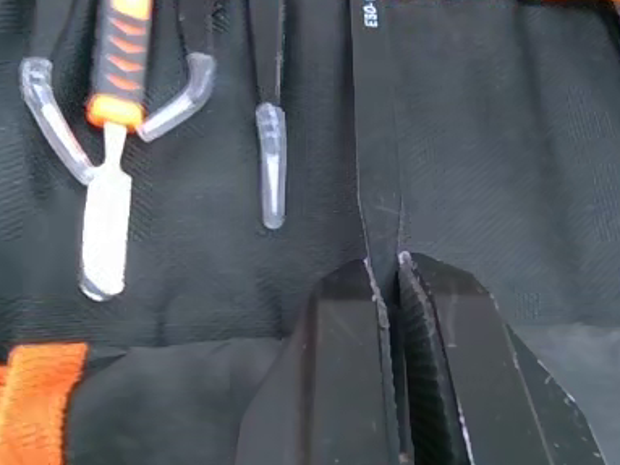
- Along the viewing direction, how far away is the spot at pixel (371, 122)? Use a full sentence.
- The z-distance from the camera to the spot at pixel (371, 122) is 12.8 cm.
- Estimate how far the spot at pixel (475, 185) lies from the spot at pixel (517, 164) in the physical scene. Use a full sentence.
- The spot at pixel (475, 185) lies at a distance from the spot at pixel (517, 164) of about 1.2 cm.
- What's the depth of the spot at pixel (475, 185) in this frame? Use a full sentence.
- The distance between the camera and the spot at pixel (475, 185) comes out to 13.2 cm.
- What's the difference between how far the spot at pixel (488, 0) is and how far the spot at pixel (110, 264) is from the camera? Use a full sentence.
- In this image, the spot at pixel (488, 0) is behind the spot at pixel (110, 264) by roughly 4.0 cm.
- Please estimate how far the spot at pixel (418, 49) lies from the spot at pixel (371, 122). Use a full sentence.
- The spot at pixel (371, 122) lies at a distance from the spot at pixel (418, 49) of about 3.0 cm.
